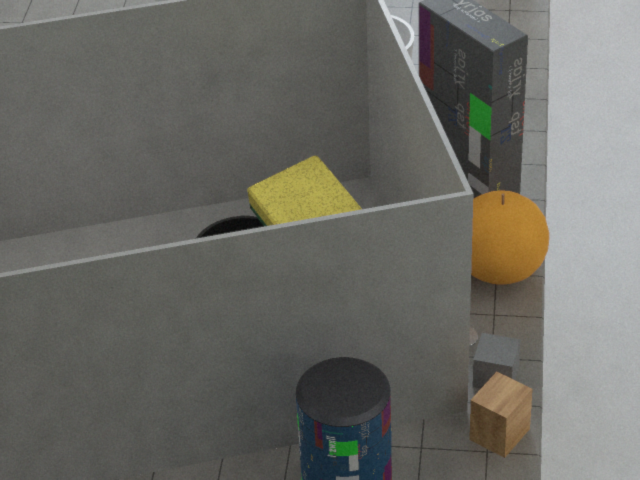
[request] Which one is less deep in the scene, point (x=70, y=11) or point (x=288, y=171)?
[reply] Point (x=288, y=171).
[request] Compare the block near (x=500, y=414) with point (x=587, y=365): which one is closer to the camera?
[reply] The block near (x=500, y=414).
[request] Report the depth value at the box near (x=476, y=88).
[reply] 1.4m.
[request] Let me know the depth of point (x=537, y=186).
[reply] 1.5m.
[request] What depth does the camera see point (x=63, y=257) at?
[reply] 1.5m.
[request] From where this photo was taken, how far away is point (x=393, y=107)?
[reply] 1.4m.
[request] How far off is the block near (x=500, y=414) from the box near (x=476, y=88)?
[reply] 0.3m.
